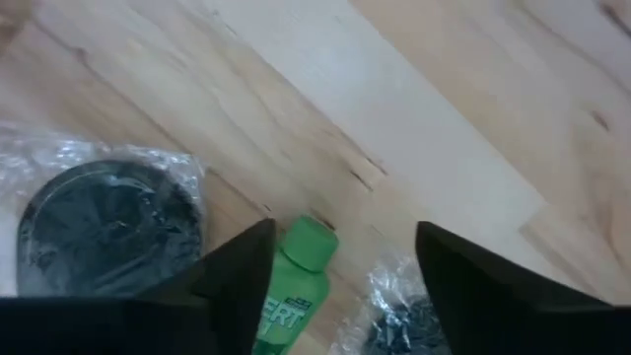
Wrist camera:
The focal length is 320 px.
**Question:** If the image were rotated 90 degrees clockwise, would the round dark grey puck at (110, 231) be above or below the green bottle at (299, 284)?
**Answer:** above

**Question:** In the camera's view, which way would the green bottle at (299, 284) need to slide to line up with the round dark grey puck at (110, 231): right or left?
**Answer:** left

